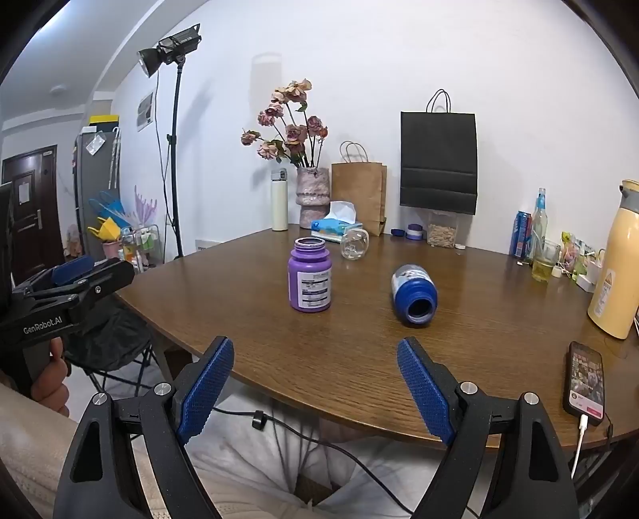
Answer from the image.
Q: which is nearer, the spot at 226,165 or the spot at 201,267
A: the spot at 201,267
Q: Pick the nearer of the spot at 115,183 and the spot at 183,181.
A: the spot at 183,181
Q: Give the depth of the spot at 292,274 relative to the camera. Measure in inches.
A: 13.5 inches
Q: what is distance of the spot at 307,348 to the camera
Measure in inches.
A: 10.9 inches
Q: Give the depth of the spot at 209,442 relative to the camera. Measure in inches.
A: 10.0 inches
